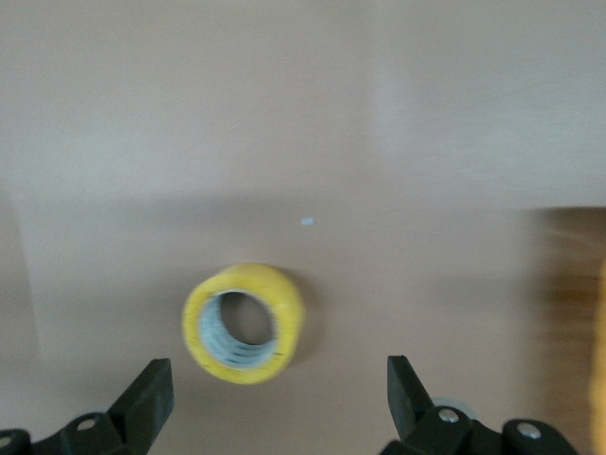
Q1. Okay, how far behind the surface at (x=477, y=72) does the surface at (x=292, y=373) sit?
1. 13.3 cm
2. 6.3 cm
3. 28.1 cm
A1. 2.

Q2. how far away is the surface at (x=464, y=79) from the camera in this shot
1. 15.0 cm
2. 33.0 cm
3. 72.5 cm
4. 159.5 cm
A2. 2.

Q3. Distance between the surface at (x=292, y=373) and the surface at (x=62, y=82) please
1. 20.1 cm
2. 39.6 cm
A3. 2.

